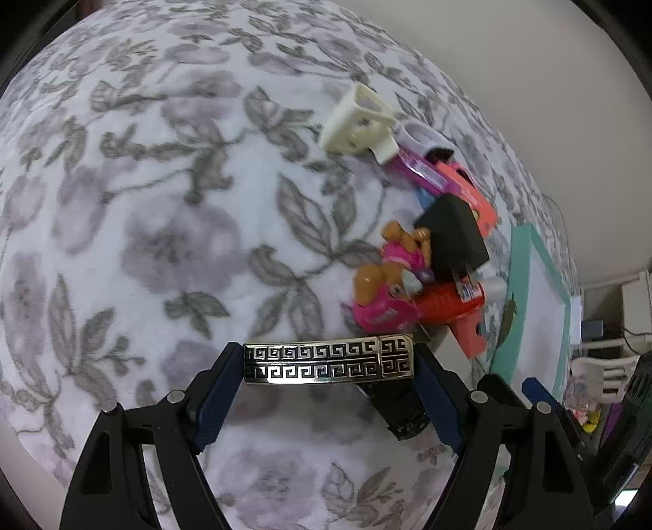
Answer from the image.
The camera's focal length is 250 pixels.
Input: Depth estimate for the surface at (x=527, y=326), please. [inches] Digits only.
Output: 9.6
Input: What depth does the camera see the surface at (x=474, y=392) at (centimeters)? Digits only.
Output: 7.2
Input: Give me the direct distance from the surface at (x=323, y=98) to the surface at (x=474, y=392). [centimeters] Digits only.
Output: 22.8
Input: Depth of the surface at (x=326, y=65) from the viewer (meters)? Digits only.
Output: 0.186
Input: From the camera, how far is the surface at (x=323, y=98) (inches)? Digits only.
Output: 6.9
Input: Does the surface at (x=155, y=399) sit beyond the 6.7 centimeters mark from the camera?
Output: Yes.
